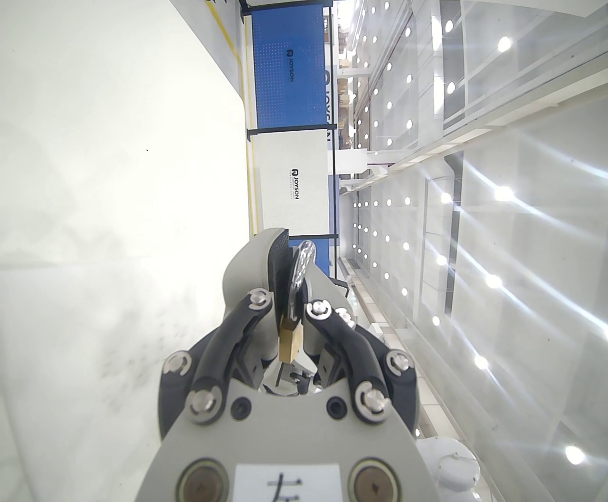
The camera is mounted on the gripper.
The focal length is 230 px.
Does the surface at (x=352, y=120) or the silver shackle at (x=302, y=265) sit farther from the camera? the surface at (x=352, y=120)
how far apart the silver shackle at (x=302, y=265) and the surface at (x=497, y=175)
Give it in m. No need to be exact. 4.58 m
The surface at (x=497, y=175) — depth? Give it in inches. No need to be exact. 130 in
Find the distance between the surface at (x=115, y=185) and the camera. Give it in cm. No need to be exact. 21 cm
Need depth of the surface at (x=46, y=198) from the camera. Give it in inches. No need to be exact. 6 in
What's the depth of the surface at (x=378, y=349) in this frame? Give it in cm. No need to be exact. 8 cm
